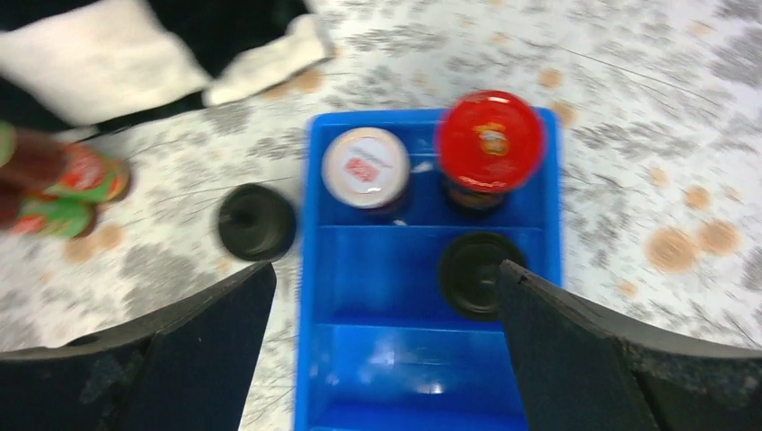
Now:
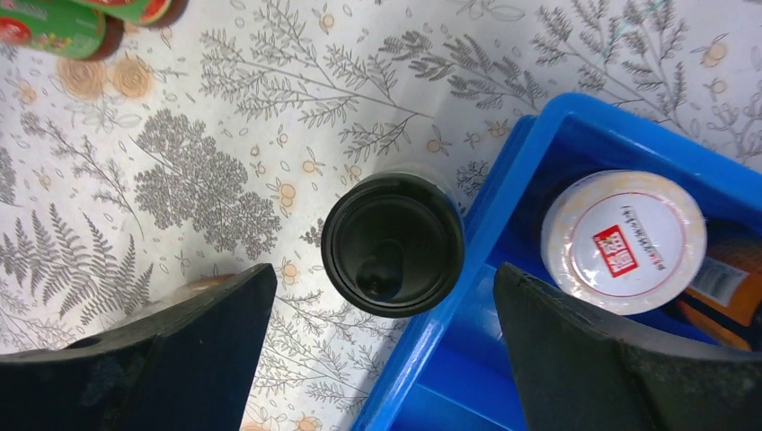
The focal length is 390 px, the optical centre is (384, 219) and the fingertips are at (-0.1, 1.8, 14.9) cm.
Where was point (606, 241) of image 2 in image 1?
[355, 167]
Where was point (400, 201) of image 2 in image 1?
[250, 196]
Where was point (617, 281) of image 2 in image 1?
[371, 183]
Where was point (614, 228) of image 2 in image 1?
[354, 159]
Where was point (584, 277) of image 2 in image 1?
[355, 190]
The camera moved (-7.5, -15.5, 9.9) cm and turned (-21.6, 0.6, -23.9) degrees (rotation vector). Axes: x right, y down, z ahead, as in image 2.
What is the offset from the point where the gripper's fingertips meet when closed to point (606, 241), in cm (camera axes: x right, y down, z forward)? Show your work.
Same point in image 1: (355, 167)
Lens distortion: small
With the camera's turn undone = (355, 167) rotated by (21.6, -0.6, 23.9) degrees = (407, -4)
Disparity in y = -4 - 241 = -245 px
Pixels from centre = -4 - 219 = -223 px
Depth = (focal length × move down - pixels from centre × move ahead) / disparity = (390 × (-15.5) - (-223) × 9.9) / (-245) = (-6045 - (-2207.7)) / (-245) = -3837.3 / (-245) = 15.7 cm
Right of the camera = (x - centre x) × depth / focal length = (606 - 384) × 15.7 / 390 = 8.9 cm
Down from the camera = (y - centre y) × depth / focal length = (241 - 219) × 15.7 / 390 = 0.9 cm
Offset = (right, down, depth) - fingertips = (8.9, 0.9, 15.7) - (-0.1, 1.8, 14.9) = (9.0, -0.9, 0.8) cm
Would the fingertips close on that exact spot? no
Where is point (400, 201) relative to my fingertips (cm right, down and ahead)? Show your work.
Same point in image 1: (250, 196)
Lens distortion: small
With the camera's turn undone = (250, 196) rotated by (21.6, -0.6, 23.9) degrees = (285, -22)
Disparity in y = -22 - 201 = -223 px
Pixels from centre = -22 - 219 = -241 px
Depth = (focal length × move down - pixels from centre × move ahead) / disparity = (390 × (-15.5) - (-241) × 9.9) / (-223) = (-6045 - (-2385.9)) / (-223) = -3659.1 / (-223) = 16.4 cm
Right of the camera = (x - centre x) × depth / focal length = (400 - 384) × 16.4 / 390 = 0.7 cm
Down from the camera = (y - centre y) × depth / focal length = (201 - 219) × 16.4 / 390 = -0.8 cm
Offset = (right, down, depth) - fingertips = (0.7, -0.8, 16.4) - (-0.1, 1.8, 14.9) = (0.8, -2.6, 1.5) cm
Would the fingertips close on that exact spot? no
